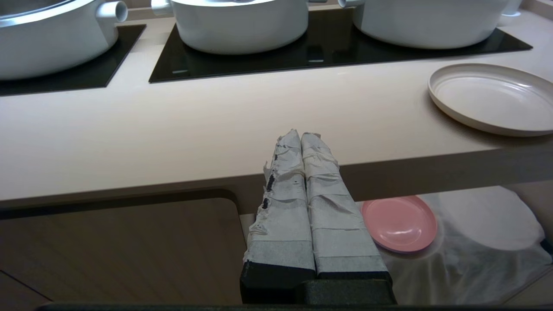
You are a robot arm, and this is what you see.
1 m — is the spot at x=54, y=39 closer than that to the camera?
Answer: yes
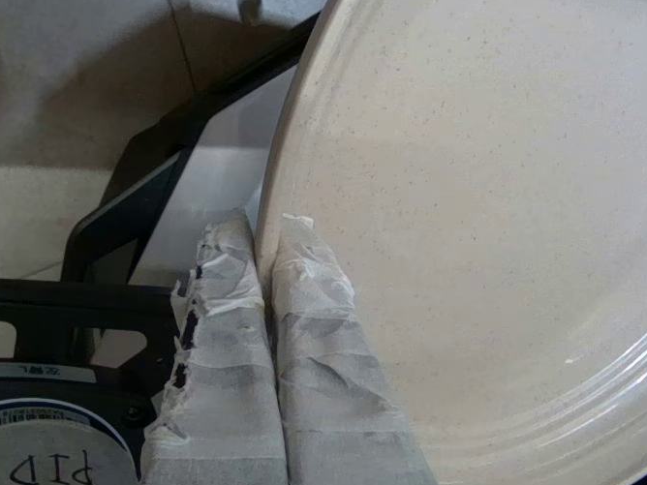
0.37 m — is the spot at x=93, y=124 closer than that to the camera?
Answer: no
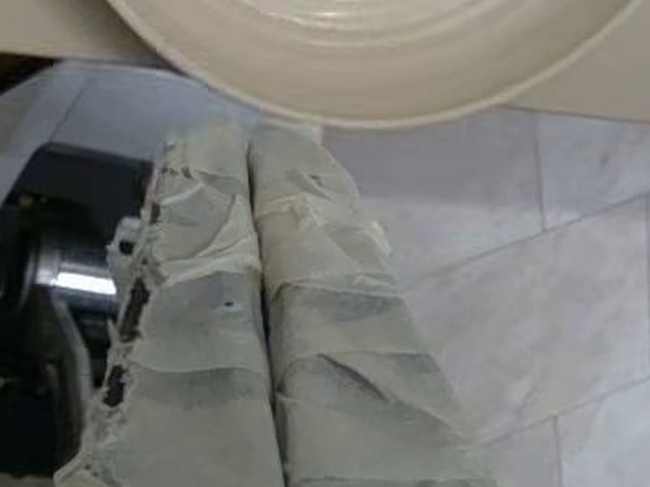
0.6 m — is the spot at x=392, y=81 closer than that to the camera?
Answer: yes
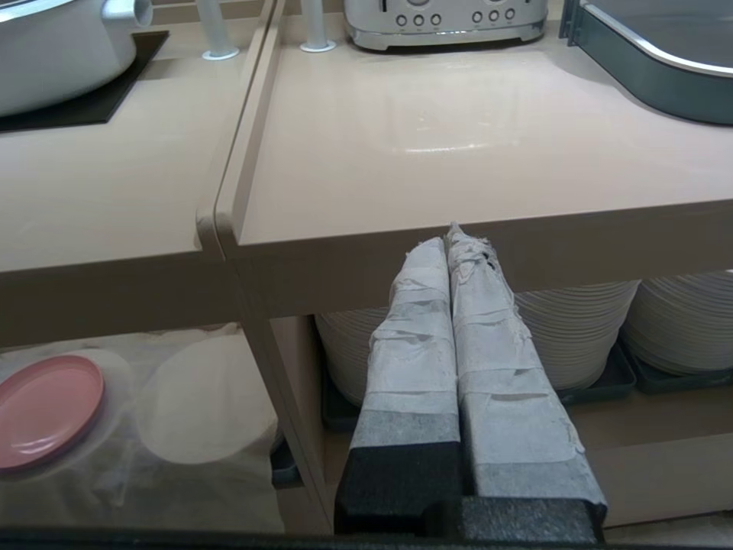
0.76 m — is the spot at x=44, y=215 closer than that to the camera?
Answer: yes
